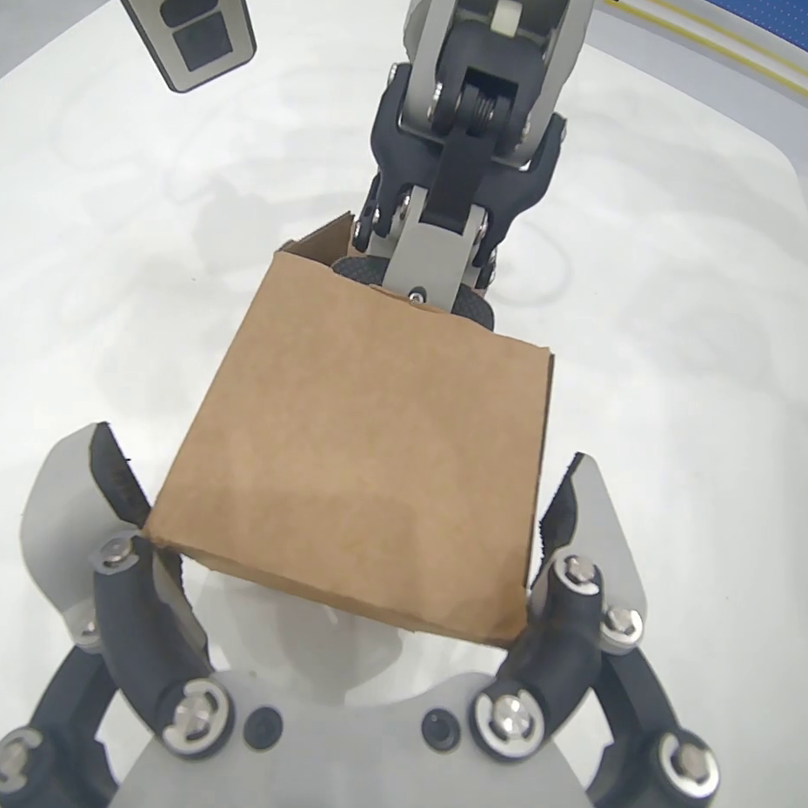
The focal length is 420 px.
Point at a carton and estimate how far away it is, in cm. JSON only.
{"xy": [364, 457], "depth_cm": 9.4}
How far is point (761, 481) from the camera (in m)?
0.214
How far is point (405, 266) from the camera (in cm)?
10.5
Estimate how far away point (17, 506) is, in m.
0.148
